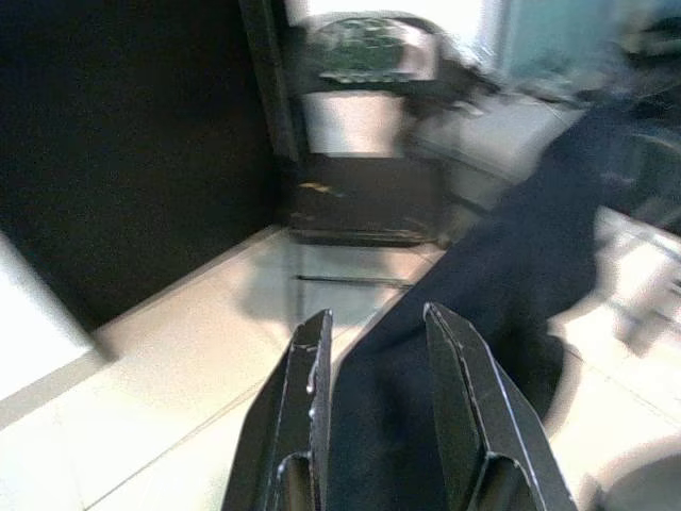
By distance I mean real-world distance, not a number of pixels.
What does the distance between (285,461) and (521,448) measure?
3.7cm

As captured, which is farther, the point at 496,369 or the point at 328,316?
the point at 328,316

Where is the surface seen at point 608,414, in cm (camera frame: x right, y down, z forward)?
(58.5, 34.9, 91.5)

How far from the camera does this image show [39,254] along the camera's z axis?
2.979 feet

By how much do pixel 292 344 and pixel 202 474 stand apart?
961mm

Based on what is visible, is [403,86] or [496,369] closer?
[496,369]

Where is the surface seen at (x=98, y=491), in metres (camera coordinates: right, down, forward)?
(-0.501, 0.495, 0.885)

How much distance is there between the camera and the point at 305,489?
0.064 meters

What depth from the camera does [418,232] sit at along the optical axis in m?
0.897

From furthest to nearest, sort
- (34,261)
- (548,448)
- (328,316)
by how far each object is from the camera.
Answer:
(34,261) > (328,316) > (548,448)

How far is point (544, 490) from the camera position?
0.206 feet

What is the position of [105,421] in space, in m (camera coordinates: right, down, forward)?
(-0.547, 0.392, 0.997)

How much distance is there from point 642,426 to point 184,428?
100.1 centimetres

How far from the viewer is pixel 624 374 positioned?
98.1 cm

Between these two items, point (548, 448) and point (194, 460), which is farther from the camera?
point (194, 460)

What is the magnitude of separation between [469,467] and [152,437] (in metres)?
1.066

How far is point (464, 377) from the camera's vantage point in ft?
0.260

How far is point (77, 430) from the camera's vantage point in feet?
3.228

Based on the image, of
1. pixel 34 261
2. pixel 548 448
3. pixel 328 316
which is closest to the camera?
pixel 548 448

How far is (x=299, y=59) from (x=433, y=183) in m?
0.433

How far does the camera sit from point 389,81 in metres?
0.972

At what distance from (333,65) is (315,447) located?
39.98 inches

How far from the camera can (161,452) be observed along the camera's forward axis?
935 millimetres
